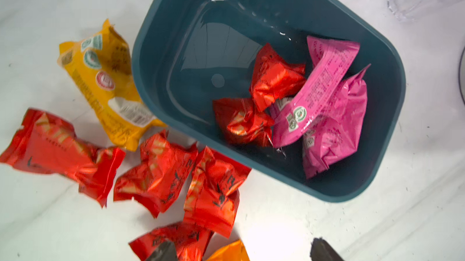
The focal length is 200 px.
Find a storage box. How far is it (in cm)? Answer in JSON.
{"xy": [145, 52], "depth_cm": 15.6}
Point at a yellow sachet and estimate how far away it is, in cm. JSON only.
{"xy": [103, 82], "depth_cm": 15.4}
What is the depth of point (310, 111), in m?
0.190
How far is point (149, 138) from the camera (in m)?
0.177
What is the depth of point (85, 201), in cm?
19.9
